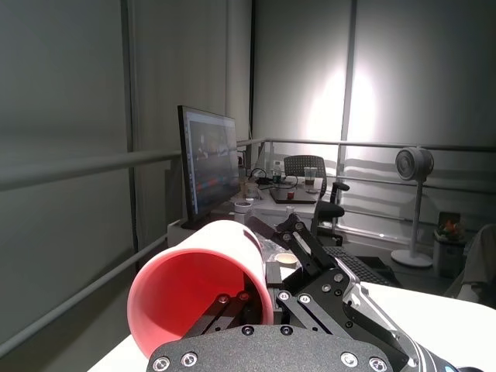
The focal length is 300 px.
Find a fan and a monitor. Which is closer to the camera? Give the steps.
Fan: at (414, 160), depth ≈ 225.5 cm
Monitor: at (209, 147), depth ≈ 112.5 cm
Compare the depths: 112.5 < 225.5
Answer: monitor
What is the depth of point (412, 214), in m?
2.73
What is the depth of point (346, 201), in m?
2.96
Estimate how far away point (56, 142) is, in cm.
89.1
